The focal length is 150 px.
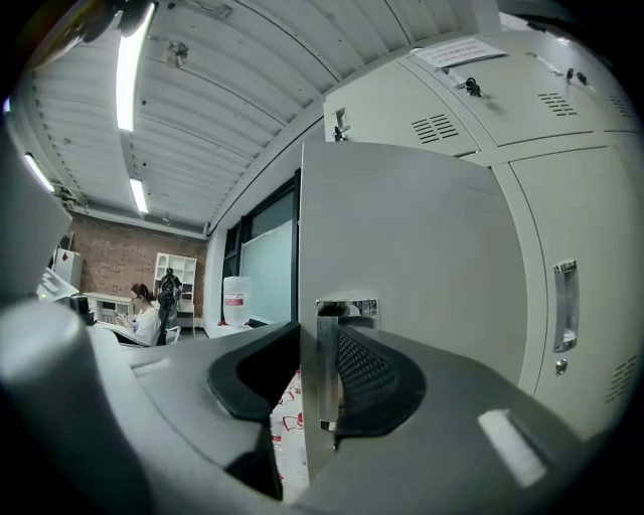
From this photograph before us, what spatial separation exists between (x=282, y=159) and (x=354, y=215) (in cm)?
181.9

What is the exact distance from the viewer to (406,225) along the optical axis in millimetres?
109

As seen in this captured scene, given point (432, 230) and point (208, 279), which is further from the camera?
point (208, 279)

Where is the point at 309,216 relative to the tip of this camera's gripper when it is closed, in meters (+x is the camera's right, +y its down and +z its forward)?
(-0.003, -0.081, 0.006)

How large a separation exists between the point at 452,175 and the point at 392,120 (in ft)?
0.688

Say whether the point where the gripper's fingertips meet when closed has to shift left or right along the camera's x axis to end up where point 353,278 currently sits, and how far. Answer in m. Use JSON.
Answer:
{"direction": "right", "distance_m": 0.029}

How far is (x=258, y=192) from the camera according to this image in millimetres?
2110

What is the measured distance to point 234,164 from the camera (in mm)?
1845

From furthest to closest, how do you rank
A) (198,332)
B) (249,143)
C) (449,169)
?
(198,332) > (249,143) > (449,169)

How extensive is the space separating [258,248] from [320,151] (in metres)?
2.332

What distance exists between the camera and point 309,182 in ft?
0.384

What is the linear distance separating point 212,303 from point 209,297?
0.147 metres

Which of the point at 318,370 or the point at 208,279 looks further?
the point at 208,279

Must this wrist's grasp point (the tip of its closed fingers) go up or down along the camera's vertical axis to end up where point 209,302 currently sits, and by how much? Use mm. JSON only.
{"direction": "down", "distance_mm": 993}

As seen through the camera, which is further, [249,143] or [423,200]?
[249,143]

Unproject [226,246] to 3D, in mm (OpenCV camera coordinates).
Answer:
(-2235, -162, 3234)

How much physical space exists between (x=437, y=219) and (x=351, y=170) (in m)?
0.084

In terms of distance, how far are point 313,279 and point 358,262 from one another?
0.034 meters

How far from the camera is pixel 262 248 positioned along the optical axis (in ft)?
7.035

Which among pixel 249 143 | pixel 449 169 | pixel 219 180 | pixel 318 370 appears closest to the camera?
pixel 318 370

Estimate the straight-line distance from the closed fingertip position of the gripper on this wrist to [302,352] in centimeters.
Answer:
2.2

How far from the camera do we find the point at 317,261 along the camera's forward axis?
0.108m

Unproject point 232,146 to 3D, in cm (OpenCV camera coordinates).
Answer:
(-114.1, -137.8, 154.3)

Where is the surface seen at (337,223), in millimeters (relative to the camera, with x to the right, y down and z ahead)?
(11, -22, 111)

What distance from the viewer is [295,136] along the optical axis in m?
1.317

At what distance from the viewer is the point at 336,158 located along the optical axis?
4.70 inches

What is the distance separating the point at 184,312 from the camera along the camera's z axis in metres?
2.839
